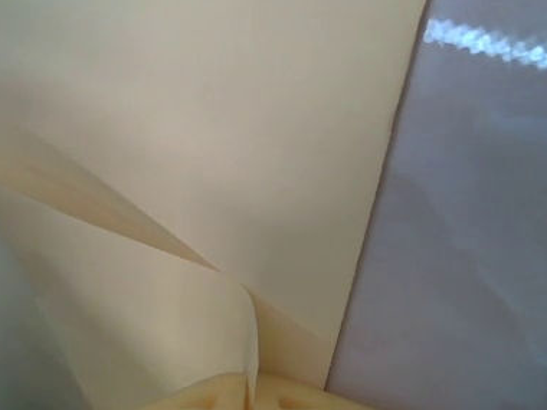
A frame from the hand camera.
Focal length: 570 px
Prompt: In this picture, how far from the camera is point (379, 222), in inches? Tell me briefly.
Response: About 3.0 in from the camera.

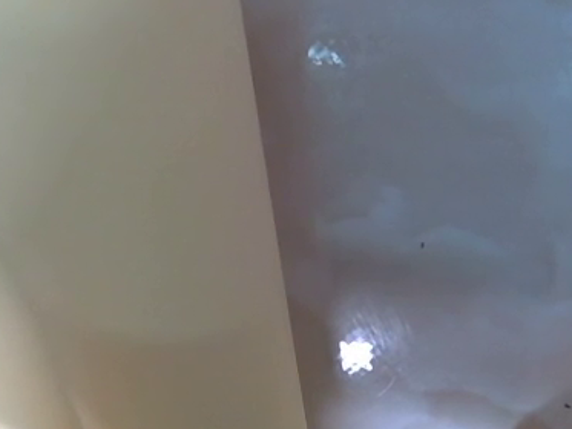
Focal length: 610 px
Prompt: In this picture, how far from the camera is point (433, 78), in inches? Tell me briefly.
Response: About 3.0 in from the camera.

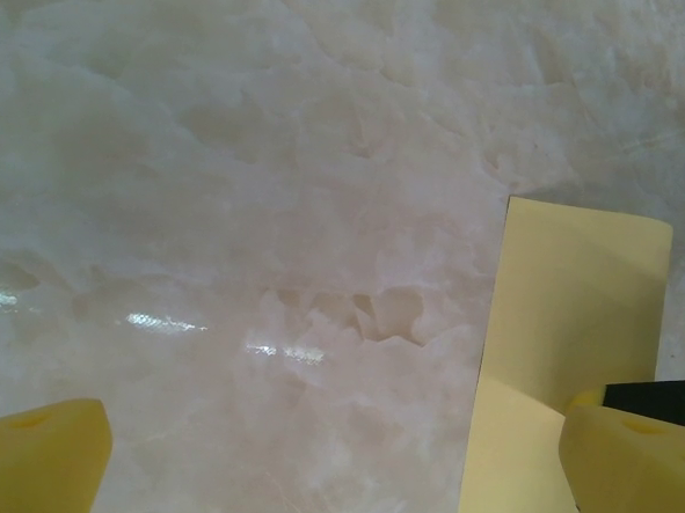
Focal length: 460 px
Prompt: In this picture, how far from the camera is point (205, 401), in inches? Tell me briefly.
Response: About 6.8 in from the camera.

